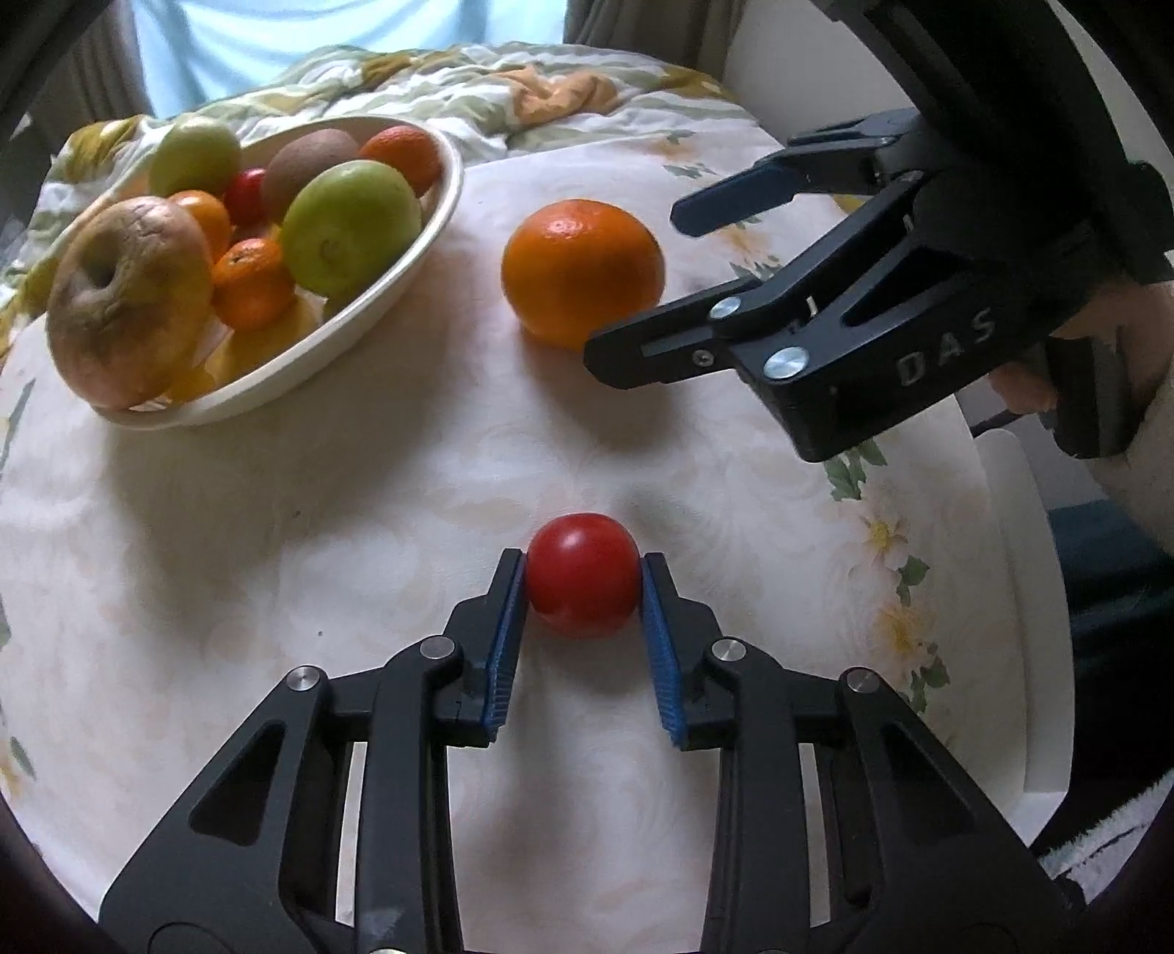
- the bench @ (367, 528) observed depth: 12.7 centimetres
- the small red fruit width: 2.8 centimetres
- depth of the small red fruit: 10.4 centimetres
